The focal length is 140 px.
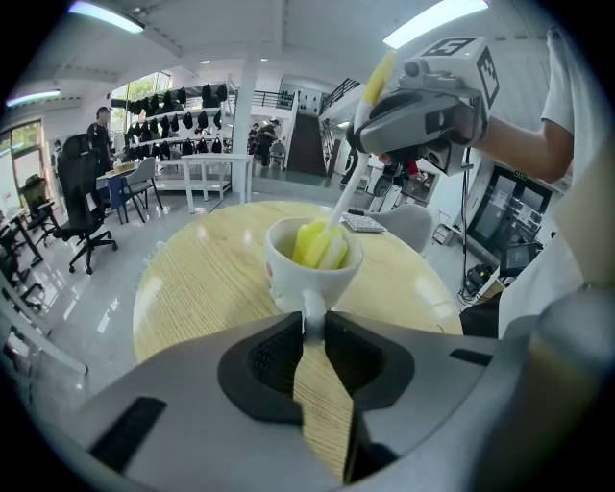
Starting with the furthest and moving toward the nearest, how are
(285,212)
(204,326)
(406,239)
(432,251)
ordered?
(432,251), (406,239), (285,212), (204,326)

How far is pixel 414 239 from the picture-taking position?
70.3 centimetres

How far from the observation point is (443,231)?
2.707 metres

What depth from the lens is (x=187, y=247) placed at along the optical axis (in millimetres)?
211

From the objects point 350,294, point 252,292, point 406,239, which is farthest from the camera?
point 406,239

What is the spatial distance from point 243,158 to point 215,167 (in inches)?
64.72

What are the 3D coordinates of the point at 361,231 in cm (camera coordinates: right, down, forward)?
(15.1, -3.5, 39.7)

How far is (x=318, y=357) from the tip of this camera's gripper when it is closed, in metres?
0.070

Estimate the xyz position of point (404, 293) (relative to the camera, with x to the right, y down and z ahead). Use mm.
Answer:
(169, 90, 223)

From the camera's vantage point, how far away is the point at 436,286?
0.251m

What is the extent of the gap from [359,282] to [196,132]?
2933 millimetres

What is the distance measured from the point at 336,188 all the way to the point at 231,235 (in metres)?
3.432

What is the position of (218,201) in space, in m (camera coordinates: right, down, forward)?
(-1.509, -0.704, 2.152)

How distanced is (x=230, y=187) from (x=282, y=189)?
1089mm

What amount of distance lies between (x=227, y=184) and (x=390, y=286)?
3096 millimetres

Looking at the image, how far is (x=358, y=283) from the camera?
0.743 feet

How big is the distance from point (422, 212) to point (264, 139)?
412.5 centimetres

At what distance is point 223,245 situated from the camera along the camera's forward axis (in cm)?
23.8

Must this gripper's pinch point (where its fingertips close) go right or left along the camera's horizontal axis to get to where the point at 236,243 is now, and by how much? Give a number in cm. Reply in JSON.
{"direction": "left", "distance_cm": 14.1}

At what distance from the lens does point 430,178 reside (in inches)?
91.16

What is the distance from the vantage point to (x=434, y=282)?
26.2 centimetres

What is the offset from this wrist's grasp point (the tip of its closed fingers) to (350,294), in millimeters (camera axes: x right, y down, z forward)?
(54, 24, 96)

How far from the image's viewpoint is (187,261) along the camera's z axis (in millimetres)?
187

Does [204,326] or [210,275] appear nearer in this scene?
[204,326]

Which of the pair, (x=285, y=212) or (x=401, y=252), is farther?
(x=285, y=212)

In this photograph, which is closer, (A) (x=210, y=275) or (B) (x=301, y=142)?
(A) (x=210, y=275)

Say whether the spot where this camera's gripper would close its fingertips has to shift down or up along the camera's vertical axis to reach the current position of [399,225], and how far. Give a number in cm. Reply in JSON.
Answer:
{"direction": "up", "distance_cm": 16.4}
